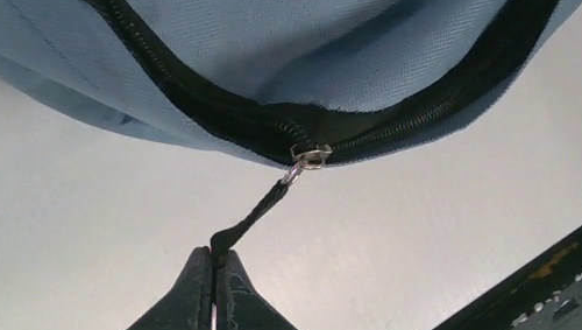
1. Tell me the distance between the camera and the spot at pixel 367,195. Use m. No need to be exact.
about 0.26 meters
2. The spot at pixel 570,35 or the spot at pixel 221,266: which one is farther away from the camera?
the spot at pixel 570,35
3. ok so the spot at pixel 559,216 and the spot at pixel 385,209, which one is further away from the camera in this shot
the spot at pixel 559,216
4. What's the 3D distance the spot at pixel 446,142 to the spot at pixel 559,216? Use m. No need to be exact.
about 0.09 meters
5. What's the depth to the spot at pixel 469,151? Use m. No need to be exact.
about 0.29 meters
